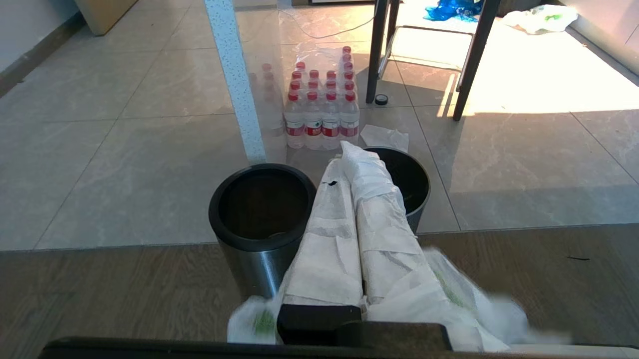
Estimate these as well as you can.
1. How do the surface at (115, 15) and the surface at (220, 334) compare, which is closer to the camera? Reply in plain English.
The surface at (220, 334) is closer.
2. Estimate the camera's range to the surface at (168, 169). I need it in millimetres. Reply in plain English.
Roughly 1115 mm from the viewpoint.
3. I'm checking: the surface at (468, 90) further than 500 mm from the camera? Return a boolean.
True
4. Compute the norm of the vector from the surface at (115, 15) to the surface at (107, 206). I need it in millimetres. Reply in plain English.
About 1605 mm, straight-line.
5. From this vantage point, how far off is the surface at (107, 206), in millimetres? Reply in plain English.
Around 1014 mm.
